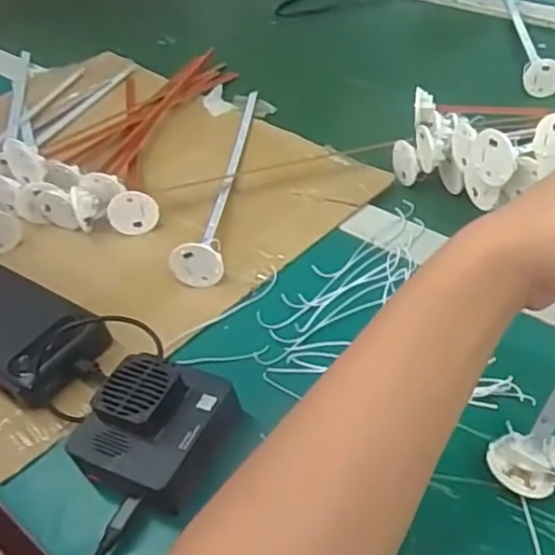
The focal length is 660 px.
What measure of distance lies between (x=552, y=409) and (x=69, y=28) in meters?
1.533

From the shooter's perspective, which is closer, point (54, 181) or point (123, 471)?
point (123, 471)

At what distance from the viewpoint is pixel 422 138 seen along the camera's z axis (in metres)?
0.546

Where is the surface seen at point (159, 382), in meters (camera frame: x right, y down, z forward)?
(-0.069, 0.062, 0.400)

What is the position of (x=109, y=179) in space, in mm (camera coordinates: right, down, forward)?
(-142, -85, 590)

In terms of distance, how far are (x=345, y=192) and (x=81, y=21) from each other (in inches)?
48.85

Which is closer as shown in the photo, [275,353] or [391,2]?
[275,353]

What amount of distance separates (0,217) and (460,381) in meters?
0.445

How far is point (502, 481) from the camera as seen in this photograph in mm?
342

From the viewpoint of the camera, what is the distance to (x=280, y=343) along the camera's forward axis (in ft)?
1.498

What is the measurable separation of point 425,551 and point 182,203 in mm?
373

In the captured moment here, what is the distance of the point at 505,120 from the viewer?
0.593m

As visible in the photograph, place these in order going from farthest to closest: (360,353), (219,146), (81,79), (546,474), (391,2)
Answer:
(391,2)
(81,79)
(219,146)
(546,474)
(360,353)

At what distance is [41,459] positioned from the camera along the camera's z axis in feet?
1.400

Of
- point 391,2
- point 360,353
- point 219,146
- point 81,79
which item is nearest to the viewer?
point 360,353

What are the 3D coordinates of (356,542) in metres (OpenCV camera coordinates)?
(0.033, 0.108, 0.266)

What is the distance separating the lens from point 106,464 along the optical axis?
0.377 metres

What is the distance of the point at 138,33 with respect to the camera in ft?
5.370

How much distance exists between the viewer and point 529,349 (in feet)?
1.384

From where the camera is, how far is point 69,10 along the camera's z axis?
60.82 inches

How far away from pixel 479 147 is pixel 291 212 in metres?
0.171

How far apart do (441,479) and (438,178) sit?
29.8cm

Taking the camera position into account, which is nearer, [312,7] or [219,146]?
[219,146]
